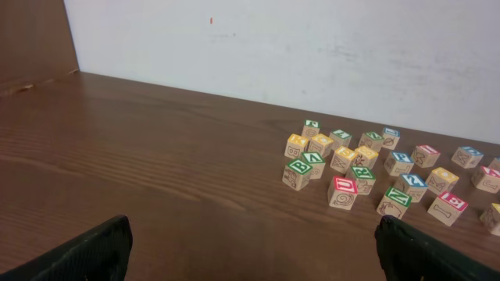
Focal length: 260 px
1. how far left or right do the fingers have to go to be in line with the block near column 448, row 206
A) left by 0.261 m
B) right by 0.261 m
B
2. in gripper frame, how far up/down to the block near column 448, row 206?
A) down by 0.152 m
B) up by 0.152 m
A
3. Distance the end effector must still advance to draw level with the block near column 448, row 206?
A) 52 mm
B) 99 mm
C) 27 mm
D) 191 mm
D
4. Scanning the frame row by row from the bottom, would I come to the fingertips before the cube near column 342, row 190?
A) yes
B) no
A
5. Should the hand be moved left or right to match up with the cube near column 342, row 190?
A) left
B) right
B
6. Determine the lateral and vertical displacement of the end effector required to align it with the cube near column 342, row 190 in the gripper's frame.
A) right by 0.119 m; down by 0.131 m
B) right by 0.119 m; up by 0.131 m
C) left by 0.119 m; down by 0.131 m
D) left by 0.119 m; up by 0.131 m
A
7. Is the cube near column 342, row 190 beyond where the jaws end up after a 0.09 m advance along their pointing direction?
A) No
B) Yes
B
